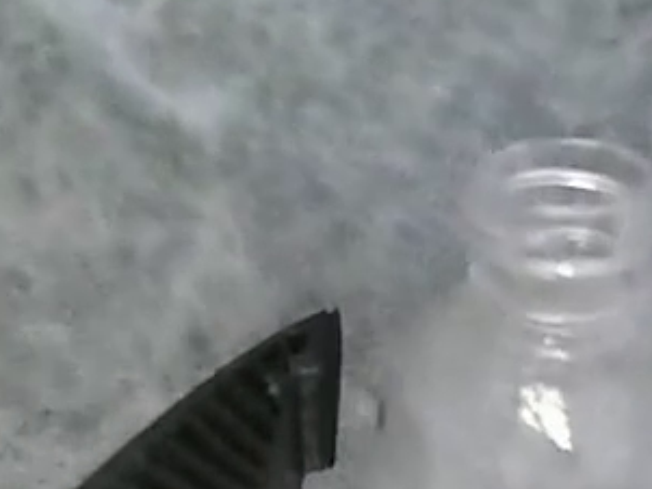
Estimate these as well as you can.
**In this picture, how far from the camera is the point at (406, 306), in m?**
0.126

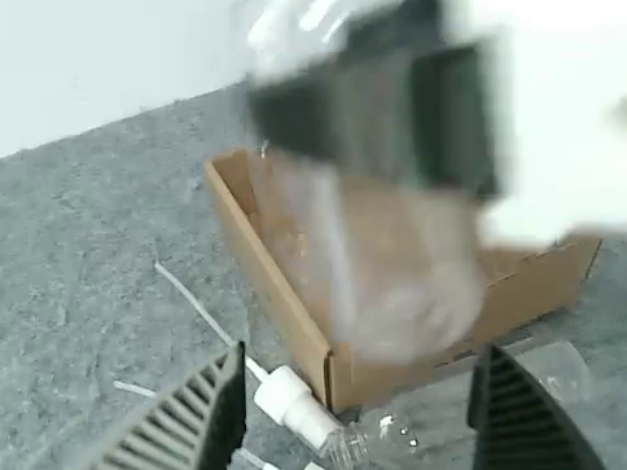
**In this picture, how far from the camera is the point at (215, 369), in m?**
0.114

